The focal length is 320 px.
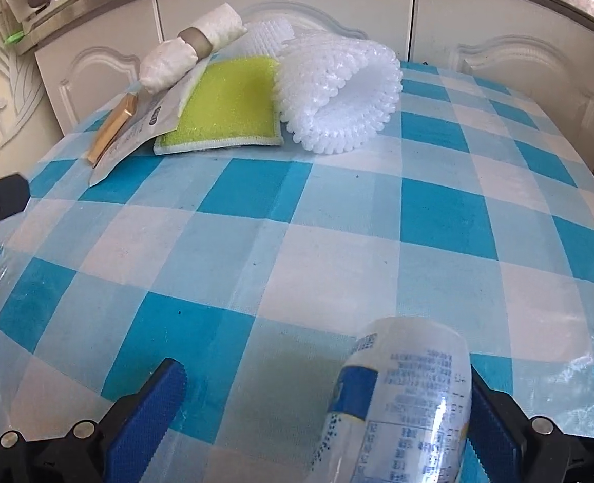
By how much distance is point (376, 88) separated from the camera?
187mm

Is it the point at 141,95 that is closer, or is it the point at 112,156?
the point at 112,156

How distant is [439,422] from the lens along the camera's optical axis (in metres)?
0.064

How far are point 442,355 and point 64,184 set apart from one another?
29.4cm

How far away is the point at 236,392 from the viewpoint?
10.7 centimetres

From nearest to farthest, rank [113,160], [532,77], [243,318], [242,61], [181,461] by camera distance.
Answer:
[181,461] → [243,318] → [113,160] → [242,61] → [532,77]

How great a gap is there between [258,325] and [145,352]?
0.171ft

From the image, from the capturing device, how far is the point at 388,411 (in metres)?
0.067

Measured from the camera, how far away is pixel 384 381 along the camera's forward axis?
73mm

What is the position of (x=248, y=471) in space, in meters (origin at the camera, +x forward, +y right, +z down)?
(0.087, -0.018, 0.078)

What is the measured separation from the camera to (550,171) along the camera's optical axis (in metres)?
0.207

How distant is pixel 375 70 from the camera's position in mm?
173

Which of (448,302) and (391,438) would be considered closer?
(391,438)

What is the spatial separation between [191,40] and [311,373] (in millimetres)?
244

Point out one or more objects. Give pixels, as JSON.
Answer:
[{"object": "clear plastic bottle", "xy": [393, 457]}]

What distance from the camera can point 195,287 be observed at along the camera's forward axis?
141mm

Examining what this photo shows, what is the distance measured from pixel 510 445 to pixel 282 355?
8.7 cm

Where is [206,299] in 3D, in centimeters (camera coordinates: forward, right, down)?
(13.6, -4.1, 2.5)
